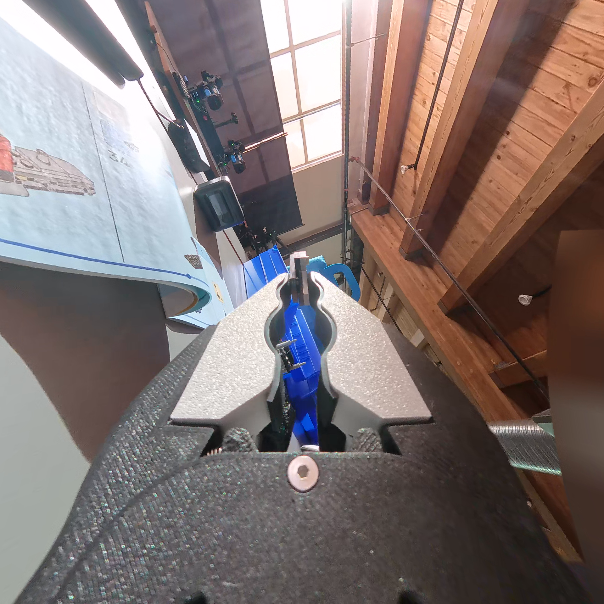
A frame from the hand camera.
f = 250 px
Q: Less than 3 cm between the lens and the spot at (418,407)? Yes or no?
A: no
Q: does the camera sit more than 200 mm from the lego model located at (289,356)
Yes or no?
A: yes
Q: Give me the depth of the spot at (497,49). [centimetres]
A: 214.5
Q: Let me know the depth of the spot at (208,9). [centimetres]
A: 245.7
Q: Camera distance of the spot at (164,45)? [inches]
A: 74.4
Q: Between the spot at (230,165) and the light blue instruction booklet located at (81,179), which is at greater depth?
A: spot at (230,165)
